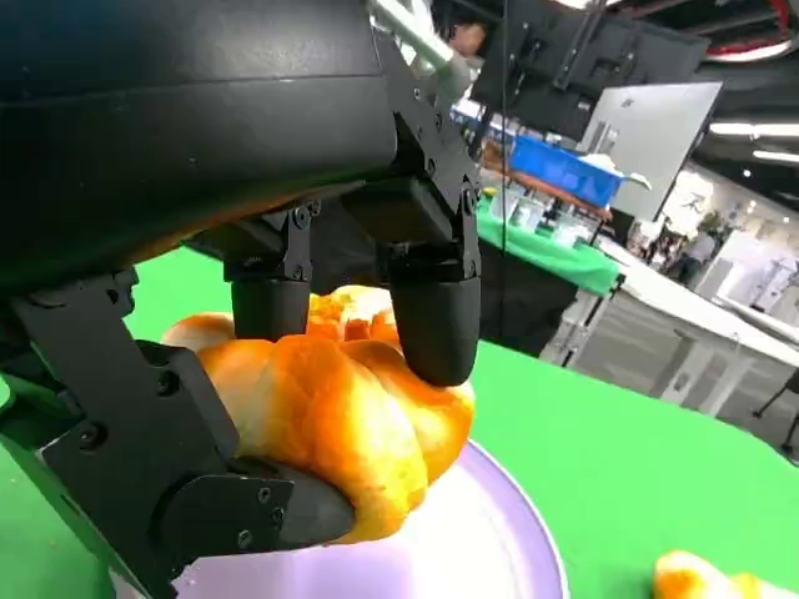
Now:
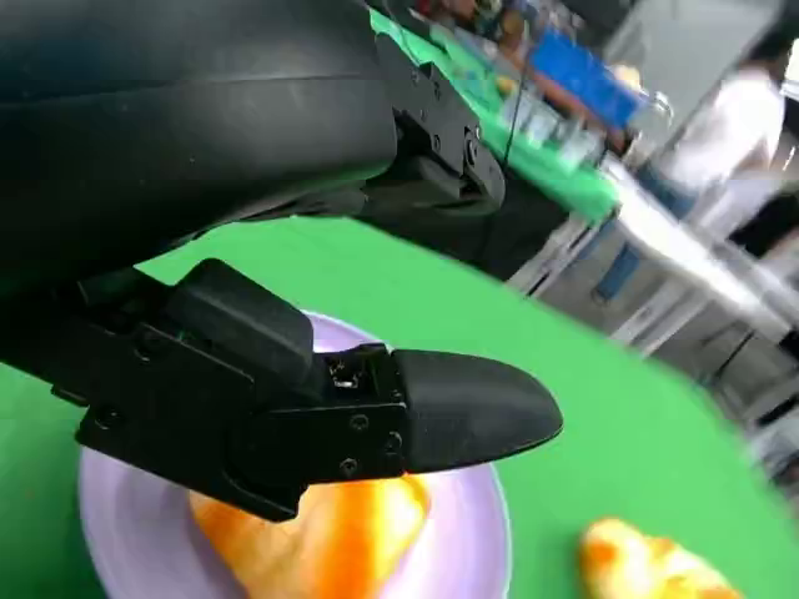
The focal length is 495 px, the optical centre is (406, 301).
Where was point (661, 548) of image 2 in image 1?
[745, 585]
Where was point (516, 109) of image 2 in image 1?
[503, 204]
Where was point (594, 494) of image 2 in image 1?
[657, 538]
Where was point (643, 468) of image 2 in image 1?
[707, 512]
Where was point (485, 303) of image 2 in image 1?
[504, 370]
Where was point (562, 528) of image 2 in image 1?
[628, 575]
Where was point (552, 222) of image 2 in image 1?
[561, 303]
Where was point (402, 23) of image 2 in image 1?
hidden
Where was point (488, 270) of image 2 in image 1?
hidden
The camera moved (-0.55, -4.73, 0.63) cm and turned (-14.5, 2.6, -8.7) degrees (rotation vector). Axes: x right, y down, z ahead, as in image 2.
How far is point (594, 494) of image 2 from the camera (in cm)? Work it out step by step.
Match in image 1: (657, 538)
Lens distortion: small
Corrected for the turn = (657, 538) rotated by (14.5, -2.6, 8.7) degrees = (584, 424)
Shift in y = 424 − 494 = -70 px
Pixels from centre = 424 − 301 = 123 px
Depth = (focal length × move down − pixels from centre × move ahead) / shift = (495 × (-4.73) − 123 × 0.63) / (-70) = (-2341.35 − 77.49) / (-70) = -2418.84 / (-70) = 34.6 cm
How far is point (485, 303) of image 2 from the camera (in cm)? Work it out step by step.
Match in image 1: (504, 370)
Lens distortion: small
Corrected for the turn = (504, 370) rotated by (14.5, -2.6, 8.7) degrees = (478, 257)
Shift in y = 257 − 303 = -46 px
Pixels from centre = 257 − 301 = -44 px
Depth = (focal length × move down − pixels from centre × move ahead) / shift = (495 × (-4.73) − (-44) × 0.63) / (-46) = (-2341.35 − (-27.72)) / (-46) = -2313.63 / (-46) = 50.3 cm
